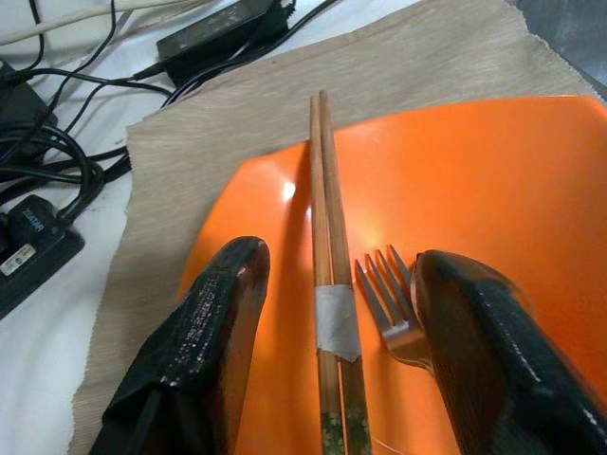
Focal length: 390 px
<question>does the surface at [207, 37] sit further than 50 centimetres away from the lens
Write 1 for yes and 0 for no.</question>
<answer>0</answer>
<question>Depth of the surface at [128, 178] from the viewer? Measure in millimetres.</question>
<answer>326 millimetres</answer>
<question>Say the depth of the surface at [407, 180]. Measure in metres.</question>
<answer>0.187 metres</answer>
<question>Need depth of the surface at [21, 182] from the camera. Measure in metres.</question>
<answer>0.330 metres</answer>
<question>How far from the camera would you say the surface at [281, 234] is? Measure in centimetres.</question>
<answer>17.8 centimetres</answer>
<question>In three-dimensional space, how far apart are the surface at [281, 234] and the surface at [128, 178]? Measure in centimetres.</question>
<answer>20.9 centimetres</answer>
